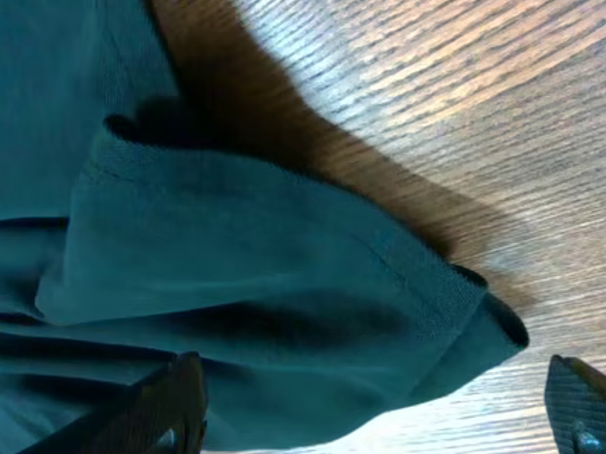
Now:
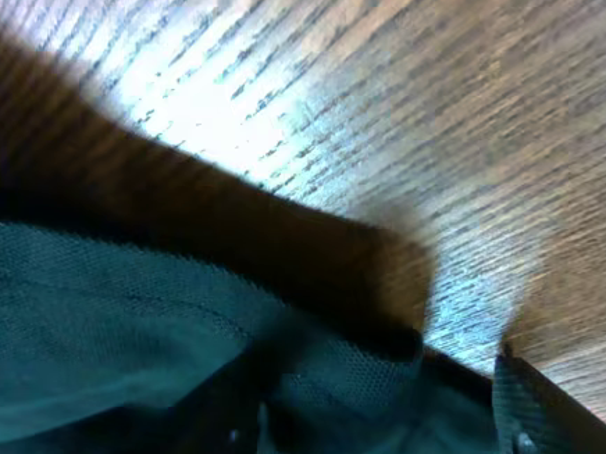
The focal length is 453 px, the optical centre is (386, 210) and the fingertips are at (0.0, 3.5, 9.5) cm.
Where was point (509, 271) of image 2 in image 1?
[540, 240]
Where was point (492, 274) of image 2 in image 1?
[529, 240]
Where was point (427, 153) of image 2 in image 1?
[511, 162]
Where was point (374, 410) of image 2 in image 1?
[451, 314]
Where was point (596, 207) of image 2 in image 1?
[599, 209]
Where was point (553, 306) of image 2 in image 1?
[561, 265]
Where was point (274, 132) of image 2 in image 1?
[421, 135]
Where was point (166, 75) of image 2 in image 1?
[363, 89]
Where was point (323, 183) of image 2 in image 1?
[442, 170]
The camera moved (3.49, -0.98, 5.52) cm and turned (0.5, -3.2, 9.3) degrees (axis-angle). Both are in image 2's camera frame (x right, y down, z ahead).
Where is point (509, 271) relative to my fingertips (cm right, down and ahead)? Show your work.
Match in image 1: (540, 240)
Lens distortion: small
With the camera's turn undone = (540, 240) rotated by (-0.5, 3.2, -9.3) degrees = (572, 217)
Disparity in x = 572 − 509 = 63 px
Pixels from centre = 572 − 386 = 186 px
Depth = (focal length × move right − pixels from centre × move ahead) / disparity = (453 × 3.49 − 186 × 5.52) / 63 = (1580.97 − 1026.72) / 63 = 554.25 / 63 = 8.8 cm
Right of the camera = (x − centre x) × depth / focal length = (509 − 386) × 8.8 / 453 = 2.4 cm
Down from the camera = (y − centre y) × depth / focal length = (271 − 210) × 8.8 / 453 = 1.2 cm
From the fingertips = (right, down, depth) − fingertips = (2.4, 1.2, 8.8) − (0.0, 3.5, 9.5) = (2.4, -2.3, -0.7) cm
Would closing now pinch that exact spot? no
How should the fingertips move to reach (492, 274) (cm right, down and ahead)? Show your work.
Match in image 1: (529, 240)
Lens distortion: small
With the camera's turn undone = (529, 240) rotated by (-0.5, 3.2, -9.3) degrees = (561, 219)
Disparity in x = 561 − 492 = 69 px
Pixels from centre = 561 − 386 = 175 px
Depth = (focal length × move right − pixels from centre × move ahead) / disparity = (453 × 3.49 − 175 × 5.52) / 69 = (1580.97 − 966) / 69 = 614.97 / 69 = 8.9 cm
Right of the camera = (x − centre x) × depth / focal length = (492 − 386) × 8.9 / 453 = 2.1 cm
Down from the camera = (y − centre y) × depth / focal length = (274 − 210) × 8.9 / 453 = 1.3 cm
From the fingertips = (right, down, depth) − fingertips = (2.1, 1.3, 8.9) − (0.0, 3.5, 9.5) = (2.1, -2.2, -0.6) cm
Would closing now pinch that exact spot? no
